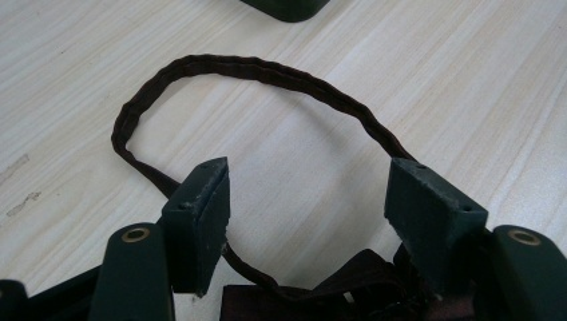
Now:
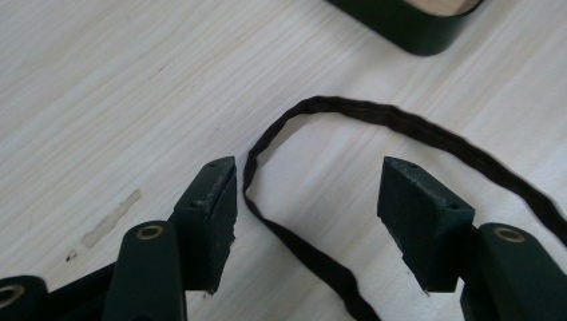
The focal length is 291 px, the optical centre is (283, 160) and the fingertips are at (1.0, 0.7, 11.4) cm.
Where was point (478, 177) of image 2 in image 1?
[335, 113]
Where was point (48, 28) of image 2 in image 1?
out of view
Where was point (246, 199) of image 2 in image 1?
[126, 151]
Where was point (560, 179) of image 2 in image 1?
[407, 109]
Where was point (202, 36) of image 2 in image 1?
[104, 23]
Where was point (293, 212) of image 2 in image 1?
[168, 158]
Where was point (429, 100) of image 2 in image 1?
[298, 56]
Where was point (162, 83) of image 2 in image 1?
[62, 63]
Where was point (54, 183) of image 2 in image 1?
out of view
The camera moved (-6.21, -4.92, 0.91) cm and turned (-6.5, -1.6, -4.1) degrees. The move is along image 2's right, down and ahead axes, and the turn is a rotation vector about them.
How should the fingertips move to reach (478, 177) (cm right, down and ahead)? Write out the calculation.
Match in image 1: (335, 113)
Lens distortion: small
Without the rotation = (335, 113) rotated by (6.5, 1.6, 4.1) degrees = (349, 82)
Parallax in x = 349 - 478 = -129 px
Pixels from centre = 349 - 283 = 66 px
Depth = (focal length * move right - pixels from centre * move ahead) / parallax = (291 * (-6.21) - 66 * 0.91) / (-129) = (-1807.11 - 60.06) / (-129) = -1867.17 / (-129) = 14.5 cm
Right of the camera = (x - centre x) * depth / focal length = (478 - 283) * 14.5 / 291 = 9.7 cm
Down from the camera = (y - centre y) * depth / focal length = (177 - 160) * 14.5 / 291 = 0.8 cm
From the fingertips = (right, down, depth) - fingertips = (9.7, 0.8, 14.5) - (1.0, 0.7, 11.4) = (8.7, 0.1, 3.1) cm
Would closing now pinch that exact spot? no
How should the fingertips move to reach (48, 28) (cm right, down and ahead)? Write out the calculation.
Match in image 1: out of view, so can't triangulate
Estimated depth ≈ 20.2 cm
Right of the camera ≈ -16.5 cm
Down from the camera ≈ -9.3 cm
From the fingertips = (right, down, depth) - fingertips = (-16.5, -9.3, 20.2) - (1.0, 0.7, 11.4) = (-17.5, -10.0, 8.8) cm
Would closing now pinch that exact spot? no
